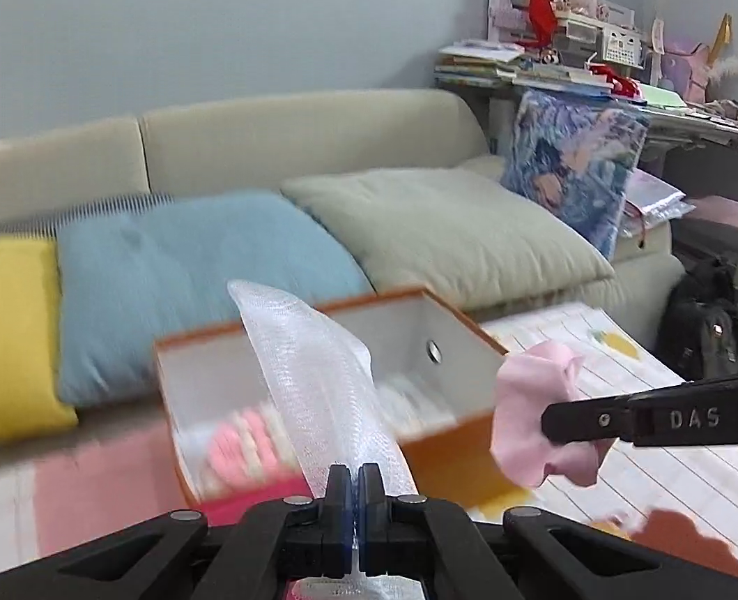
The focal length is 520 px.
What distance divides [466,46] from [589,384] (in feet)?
4.29

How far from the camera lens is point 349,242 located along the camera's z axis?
0.74 m

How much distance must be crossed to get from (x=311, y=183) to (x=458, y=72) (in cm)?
87.0

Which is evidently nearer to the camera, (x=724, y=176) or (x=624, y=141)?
(x=624, y=141)

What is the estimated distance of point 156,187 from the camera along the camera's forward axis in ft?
3.59

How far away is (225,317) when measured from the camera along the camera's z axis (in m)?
0.57

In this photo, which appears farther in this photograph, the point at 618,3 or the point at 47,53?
the point at 618,3

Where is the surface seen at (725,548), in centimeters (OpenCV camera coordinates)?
(30.0, 19.7, 32.2)

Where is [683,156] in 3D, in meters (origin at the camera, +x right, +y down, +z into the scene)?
(1.363, -0.658, 1.919)

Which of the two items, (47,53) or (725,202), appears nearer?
(47,53)

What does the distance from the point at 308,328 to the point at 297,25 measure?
1.41 metres

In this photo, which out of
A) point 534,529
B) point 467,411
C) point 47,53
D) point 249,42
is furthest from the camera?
point 249,42

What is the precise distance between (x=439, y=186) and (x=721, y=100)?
1.69 m

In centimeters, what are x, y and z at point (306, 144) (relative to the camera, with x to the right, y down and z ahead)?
(-15.4, -39.3, 127.0)

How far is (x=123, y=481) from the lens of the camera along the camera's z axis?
44.2 cm

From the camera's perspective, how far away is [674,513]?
0.36 m

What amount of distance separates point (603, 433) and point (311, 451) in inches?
4.91

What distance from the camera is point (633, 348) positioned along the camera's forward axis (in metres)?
0.69

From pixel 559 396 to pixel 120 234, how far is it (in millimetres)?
663

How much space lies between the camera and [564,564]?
71 mm

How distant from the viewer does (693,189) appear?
6.267 feet

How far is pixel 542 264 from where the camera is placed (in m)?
0.76

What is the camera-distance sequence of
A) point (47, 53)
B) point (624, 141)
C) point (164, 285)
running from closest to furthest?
point (164, 285) < point (624, 141) < point (47, 53)
